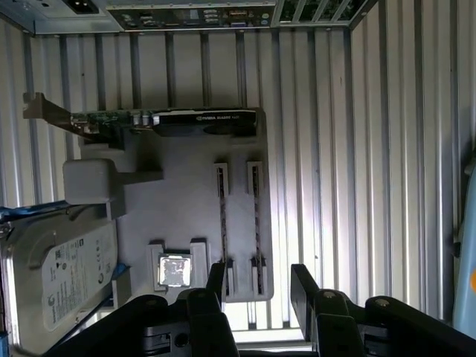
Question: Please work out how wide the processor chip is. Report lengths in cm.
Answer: around 3.5 centimeters

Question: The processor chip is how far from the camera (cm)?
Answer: around 31.8 centimeters

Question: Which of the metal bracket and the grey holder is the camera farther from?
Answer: the grey holder

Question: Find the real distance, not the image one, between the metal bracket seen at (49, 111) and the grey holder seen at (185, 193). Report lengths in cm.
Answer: around 15.2 centimeters

